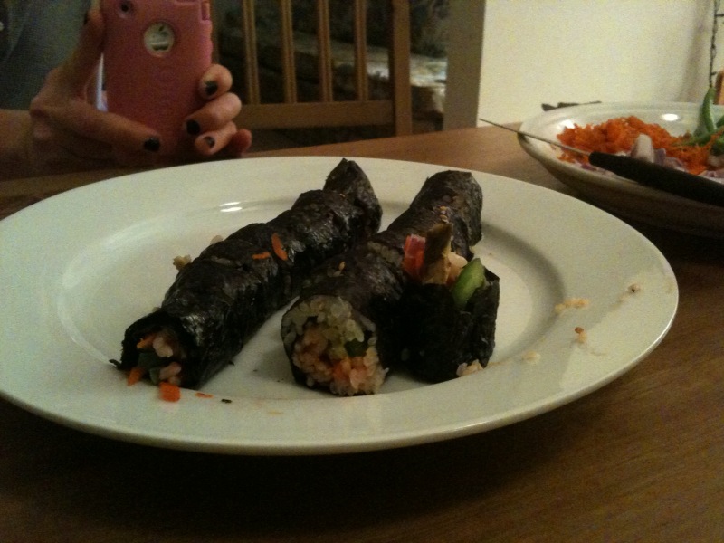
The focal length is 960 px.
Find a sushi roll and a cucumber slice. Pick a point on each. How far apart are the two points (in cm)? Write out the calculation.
Sushi roll: at (247, 281), depth: about 40.1 cm
Cucumber slice: at (468, 282), depth: about 37.2 cm
Difference in the image plane: about 8.9 cm
Depth difference = 40.1 - 37.2 = 2.9 cm
Distance = sqrt(difference in the image plane^2 + depth difference^2) = sqrt(8.9^2 + 2.9^2) = 9.4 cm
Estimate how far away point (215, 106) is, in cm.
58.8
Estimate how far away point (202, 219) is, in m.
0.493
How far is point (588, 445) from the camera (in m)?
0.349
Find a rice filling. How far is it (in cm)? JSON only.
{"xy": [334, 347], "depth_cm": 37.3}
